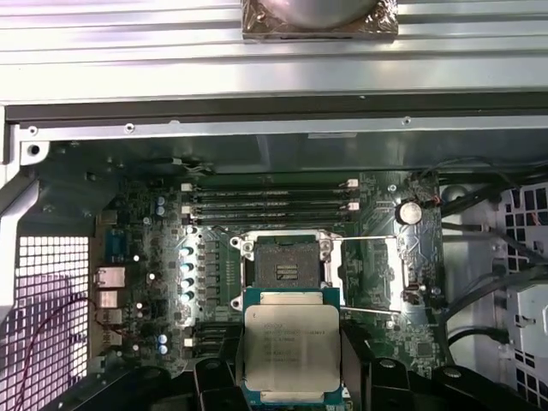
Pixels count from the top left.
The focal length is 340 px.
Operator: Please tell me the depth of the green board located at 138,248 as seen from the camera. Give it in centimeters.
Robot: Approx. 31.4 centimeters
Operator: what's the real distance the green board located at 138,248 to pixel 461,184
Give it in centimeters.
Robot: Approx. 31.6 centimeters
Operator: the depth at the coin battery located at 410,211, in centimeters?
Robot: Approx. 30.7 centimeters
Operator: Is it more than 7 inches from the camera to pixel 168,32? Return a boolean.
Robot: True
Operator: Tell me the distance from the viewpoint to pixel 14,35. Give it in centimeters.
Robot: Approx. 35.7 centimeters
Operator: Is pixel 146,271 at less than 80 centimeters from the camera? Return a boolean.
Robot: True
